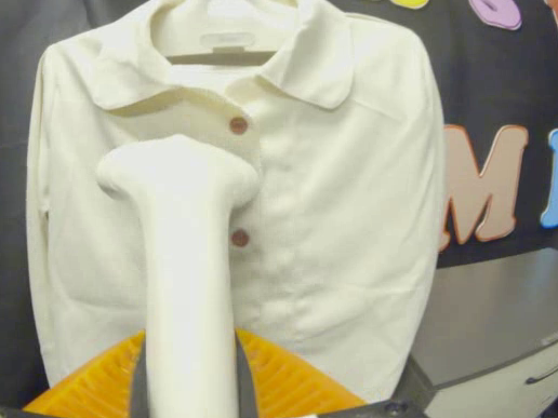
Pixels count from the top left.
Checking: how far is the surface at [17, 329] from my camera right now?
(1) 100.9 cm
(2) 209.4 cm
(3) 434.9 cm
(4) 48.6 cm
4
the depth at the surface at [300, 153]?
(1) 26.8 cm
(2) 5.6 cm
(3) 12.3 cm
1
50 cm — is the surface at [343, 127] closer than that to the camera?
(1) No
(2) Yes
2
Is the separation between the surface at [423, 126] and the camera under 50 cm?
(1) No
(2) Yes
2
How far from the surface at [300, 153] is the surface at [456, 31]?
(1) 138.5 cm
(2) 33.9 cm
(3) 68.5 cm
3
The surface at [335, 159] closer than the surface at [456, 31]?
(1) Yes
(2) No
1
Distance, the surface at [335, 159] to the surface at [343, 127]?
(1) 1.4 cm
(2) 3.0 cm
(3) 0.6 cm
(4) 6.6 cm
2
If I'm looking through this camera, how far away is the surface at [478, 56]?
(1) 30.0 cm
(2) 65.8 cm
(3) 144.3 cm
2
